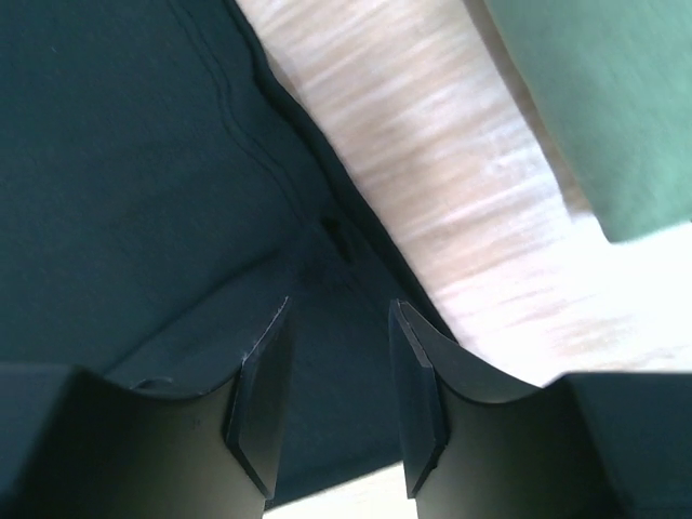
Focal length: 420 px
### Hit the green cloth at (603,67) from its right side, as seen in the image: would it move toward the picture's middle?
1: yes
2: no
1

### If the robot was trying to centre the black cloth at (176,199), did its aim overshoot to the left?
1: yes
2: no
2

